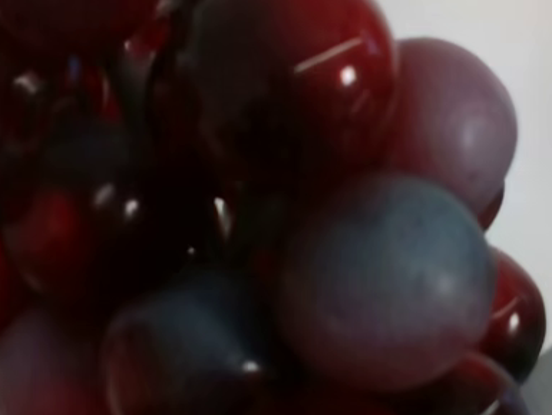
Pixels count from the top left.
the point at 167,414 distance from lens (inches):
3.1
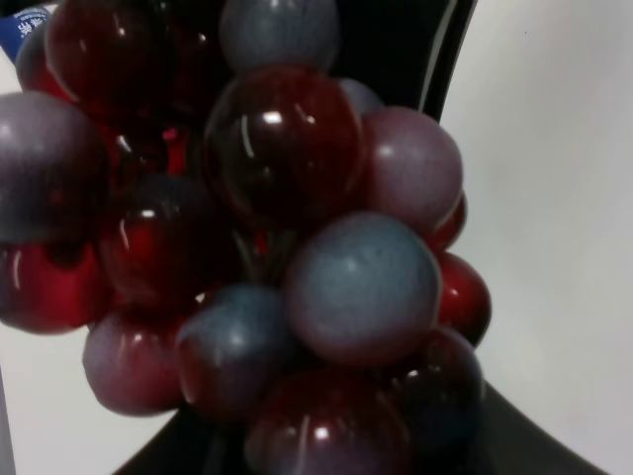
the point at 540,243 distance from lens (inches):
13.8
